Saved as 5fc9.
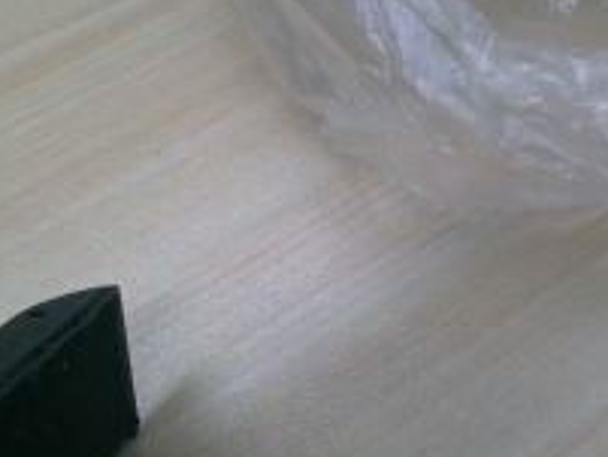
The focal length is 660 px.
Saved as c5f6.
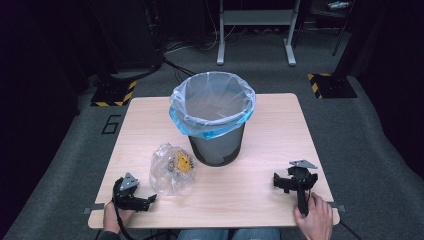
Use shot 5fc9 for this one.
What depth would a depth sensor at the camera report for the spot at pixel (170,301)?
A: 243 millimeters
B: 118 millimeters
B
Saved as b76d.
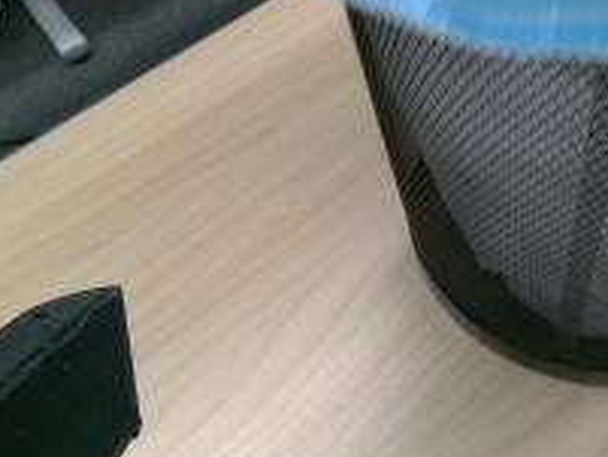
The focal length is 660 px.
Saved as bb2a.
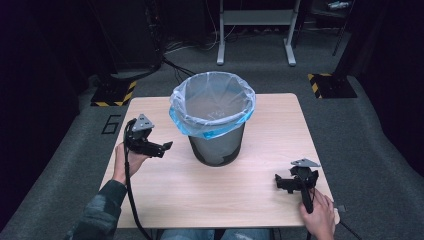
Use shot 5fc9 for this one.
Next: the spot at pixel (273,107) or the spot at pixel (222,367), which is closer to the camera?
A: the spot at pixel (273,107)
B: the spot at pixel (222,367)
B
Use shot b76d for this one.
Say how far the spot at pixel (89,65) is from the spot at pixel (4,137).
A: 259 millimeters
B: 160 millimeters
A
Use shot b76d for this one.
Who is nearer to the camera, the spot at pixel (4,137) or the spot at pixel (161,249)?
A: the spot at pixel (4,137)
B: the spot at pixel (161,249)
B
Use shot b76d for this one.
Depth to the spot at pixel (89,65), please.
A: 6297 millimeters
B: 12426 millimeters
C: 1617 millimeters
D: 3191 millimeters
C
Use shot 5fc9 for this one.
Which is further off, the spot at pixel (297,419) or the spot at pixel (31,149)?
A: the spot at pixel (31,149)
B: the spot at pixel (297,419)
A
